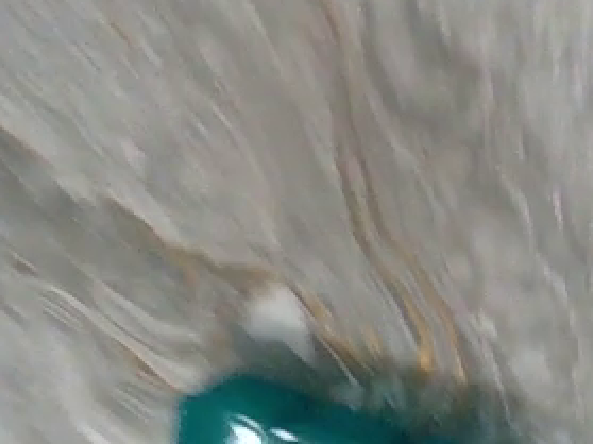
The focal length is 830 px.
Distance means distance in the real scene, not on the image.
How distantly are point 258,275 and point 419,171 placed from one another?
2.18 inches

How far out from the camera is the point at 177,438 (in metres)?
0.218

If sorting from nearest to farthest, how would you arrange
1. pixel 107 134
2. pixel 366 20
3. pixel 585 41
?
pixel 585 41 < pixel 366 20 < pixel 107 134

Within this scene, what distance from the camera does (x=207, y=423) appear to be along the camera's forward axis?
212 mm

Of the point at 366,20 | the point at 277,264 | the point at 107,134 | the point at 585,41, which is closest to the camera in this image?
the point at 585,41

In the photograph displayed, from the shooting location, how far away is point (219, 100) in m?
0.225

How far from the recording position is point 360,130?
206 millimetres

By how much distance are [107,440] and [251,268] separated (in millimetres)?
81

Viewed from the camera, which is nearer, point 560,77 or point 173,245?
point 560,77

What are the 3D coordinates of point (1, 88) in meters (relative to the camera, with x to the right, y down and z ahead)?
(-0.092, -0.042, 0.264)

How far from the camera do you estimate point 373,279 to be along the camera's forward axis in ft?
0.689

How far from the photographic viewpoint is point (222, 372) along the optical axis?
0.780ft

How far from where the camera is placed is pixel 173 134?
0.234 m

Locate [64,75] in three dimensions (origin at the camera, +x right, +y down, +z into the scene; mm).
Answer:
(-68, -44, 251)

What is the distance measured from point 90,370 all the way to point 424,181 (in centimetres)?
12.7

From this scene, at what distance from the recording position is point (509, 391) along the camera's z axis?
0.196 m

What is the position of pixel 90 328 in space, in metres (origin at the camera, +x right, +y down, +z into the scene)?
(-0.063, 0.033, 0.260)

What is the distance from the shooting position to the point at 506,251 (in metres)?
0.192

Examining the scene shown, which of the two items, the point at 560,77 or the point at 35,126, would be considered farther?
the point at 35,126

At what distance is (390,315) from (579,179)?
58mm

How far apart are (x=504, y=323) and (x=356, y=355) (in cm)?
4.1

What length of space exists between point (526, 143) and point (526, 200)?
0.043 ft

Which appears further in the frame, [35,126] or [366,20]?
[35,126]
